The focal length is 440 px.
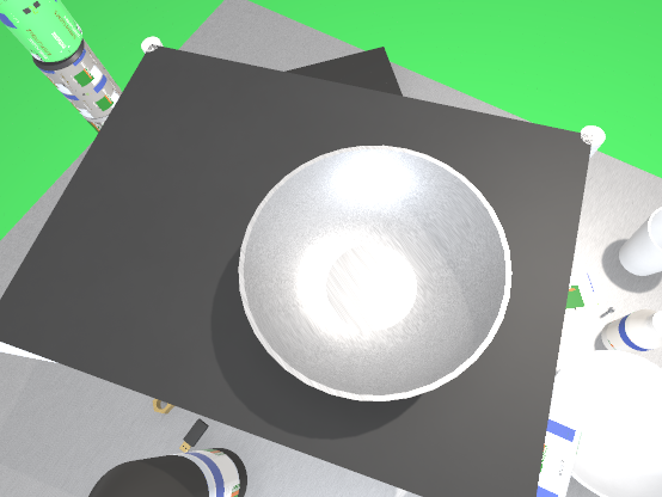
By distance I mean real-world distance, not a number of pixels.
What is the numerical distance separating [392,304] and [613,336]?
46.4cm

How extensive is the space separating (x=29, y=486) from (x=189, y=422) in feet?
0.781

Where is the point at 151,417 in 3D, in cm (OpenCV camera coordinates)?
(-26.2, 24.7, 63.6)

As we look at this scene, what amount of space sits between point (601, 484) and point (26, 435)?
0.789 metres

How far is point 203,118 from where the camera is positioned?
0.375 meters

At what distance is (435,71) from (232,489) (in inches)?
67.62

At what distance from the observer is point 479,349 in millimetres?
232

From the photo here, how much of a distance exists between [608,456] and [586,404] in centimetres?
6.7

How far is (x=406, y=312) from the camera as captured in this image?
0.295m

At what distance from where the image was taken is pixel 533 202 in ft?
1.058

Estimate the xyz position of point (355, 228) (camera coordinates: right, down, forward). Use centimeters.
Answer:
(1.8, -1.4, 31.9)

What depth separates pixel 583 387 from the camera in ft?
1.961

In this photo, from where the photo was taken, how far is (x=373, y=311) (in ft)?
0.976

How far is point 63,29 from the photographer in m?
0.582

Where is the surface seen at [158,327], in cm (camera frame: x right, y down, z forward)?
(-12.2, 5.6, 30.9)

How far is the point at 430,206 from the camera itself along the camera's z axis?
0.300m

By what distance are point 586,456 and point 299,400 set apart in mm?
486

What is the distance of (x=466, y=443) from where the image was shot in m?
0.266
